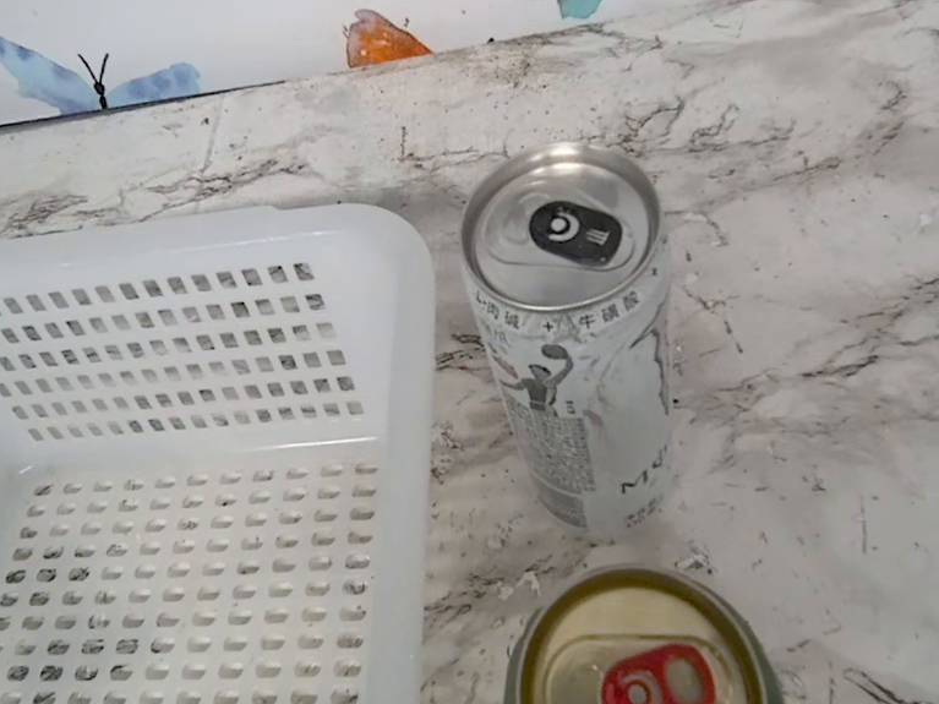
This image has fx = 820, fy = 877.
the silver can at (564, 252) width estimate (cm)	5
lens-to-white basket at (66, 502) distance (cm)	38
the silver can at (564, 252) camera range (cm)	21
